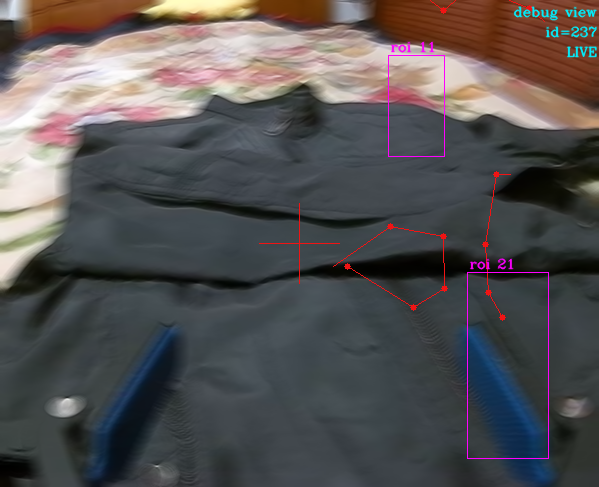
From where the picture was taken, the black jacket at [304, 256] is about 0.26 metres away.
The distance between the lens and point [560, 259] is 0.25 metres.
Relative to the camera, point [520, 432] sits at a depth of 0.07 metres.
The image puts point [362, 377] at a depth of 0.18 metres.
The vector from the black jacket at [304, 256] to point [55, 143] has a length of 0.40 metres.
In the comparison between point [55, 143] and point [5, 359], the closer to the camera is point [5, 359].
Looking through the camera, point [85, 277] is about 0.23 metres away.
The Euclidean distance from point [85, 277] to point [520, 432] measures 0.25 metres.
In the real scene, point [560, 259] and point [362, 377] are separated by 0.19 metres, point to point.
